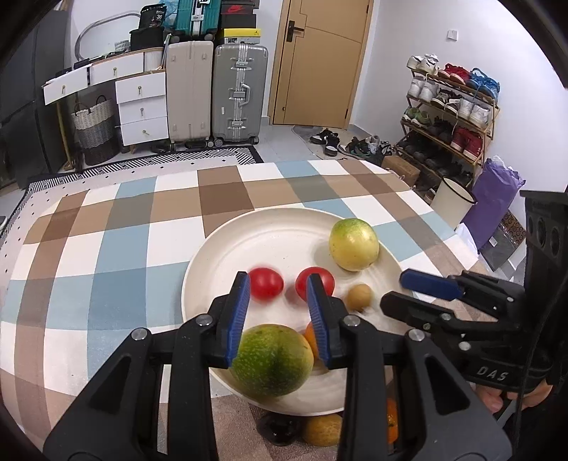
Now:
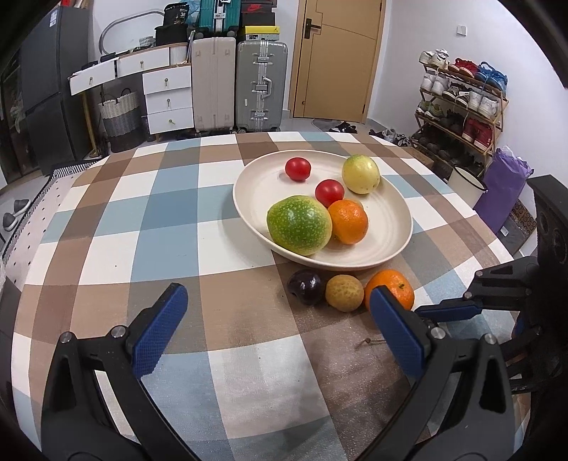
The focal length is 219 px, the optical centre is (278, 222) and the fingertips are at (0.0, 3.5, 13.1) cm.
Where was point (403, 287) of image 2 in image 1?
[392, 426]
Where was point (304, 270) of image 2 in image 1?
[278, 415]
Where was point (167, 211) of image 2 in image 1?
[115, 301]
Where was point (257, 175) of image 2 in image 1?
[219, 251]
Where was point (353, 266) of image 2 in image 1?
[338, 411]
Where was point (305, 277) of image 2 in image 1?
[278, 427]
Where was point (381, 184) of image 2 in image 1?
[379, 257]
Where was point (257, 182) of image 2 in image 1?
[219, 261]
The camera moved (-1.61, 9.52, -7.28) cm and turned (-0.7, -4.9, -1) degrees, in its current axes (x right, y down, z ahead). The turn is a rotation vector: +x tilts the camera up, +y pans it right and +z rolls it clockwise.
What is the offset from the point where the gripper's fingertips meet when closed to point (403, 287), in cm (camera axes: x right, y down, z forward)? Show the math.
In image 1: (392, 426)
Lens distortion: too large to triangulate
Depth: about 15.7 cm
Right of the camera: about 10.6 cm
Down from the camera: about 5.5 cm
From the fingertips = (right, down, depth) - fingertips = (10.6, 5.5, 15.7) - (0.0, 3.5, 13.1) = (10.6, 2.0, 2.6) cm
Between the fingers? no
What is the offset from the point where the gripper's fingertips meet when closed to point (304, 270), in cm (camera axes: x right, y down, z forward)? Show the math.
In image 1: (278, 415)
Lens distortion: too large to triangulate
Depth: about 18.3 cm
Right of the camera: about 2.3 cm
Down from the camera: about 4.1 cm
From the fingertips = (right, down, depth) - fingertips = (2.3, 4.1, 18.3) - (0.0, 3.5, 13.1) = (2.3, 0.6, 5.2) cm
Between the fingers? no
